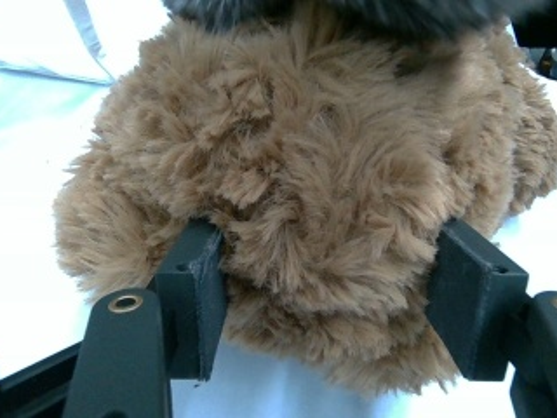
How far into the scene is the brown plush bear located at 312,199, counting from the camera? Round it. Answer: The z-distance from the camera to the brown plush bear located at 312,199 is 8 centimetres.
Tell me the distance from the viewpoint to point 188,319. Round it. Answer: From the viewpoint of this photo, point 188,319 is 7 centimetres away.
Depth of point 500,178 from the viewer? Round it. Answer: The distance from the camera to point 500,178 comes out to 10 centimetres.
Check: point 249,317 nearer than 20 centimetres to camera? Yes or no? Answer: yes
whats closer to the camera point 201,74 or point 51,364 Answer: From the camera's viewpoint, the closer of point 201,74 and point 51,364 is point 51,364.
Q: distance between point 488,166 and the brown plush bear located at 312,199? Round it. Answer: The real-world distance between point 488,166 and the brown plush bear located at 312,199 is approximately 5 centimetres.
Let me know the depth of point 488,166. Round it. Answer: From the lens, point 488,166 is about 9 centimetres away.
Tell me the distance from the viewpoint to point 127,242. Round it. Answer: Point 127,242 appears at a camera distance of 10 centimetres.
